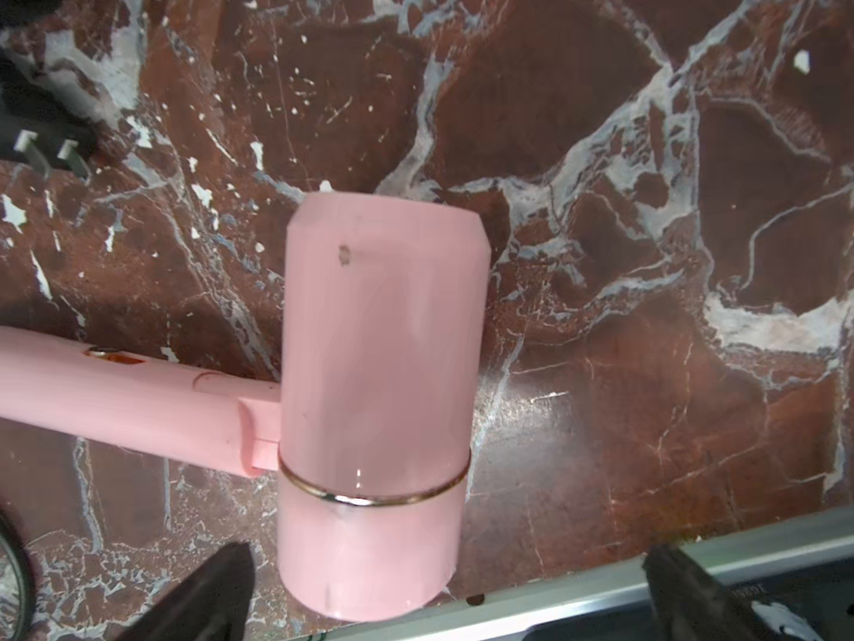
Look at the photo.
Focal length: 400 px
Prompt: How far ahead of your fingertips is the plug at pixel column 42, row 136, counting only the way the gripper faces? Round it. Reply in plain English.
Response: The approach-axis offset between the TCP and the plug at pixel column 42, row 136 is 10 cm.

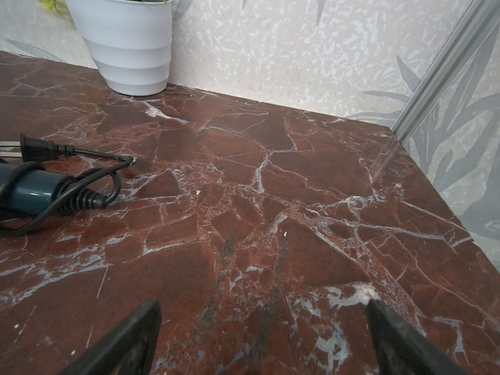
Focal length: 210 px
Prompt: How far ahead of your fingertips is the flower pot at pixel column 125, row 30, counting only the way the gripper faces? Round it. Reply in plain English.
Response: The approach-axis offset between the TCP and the flower pot at pixel column 125, row 30 is 25 cm.

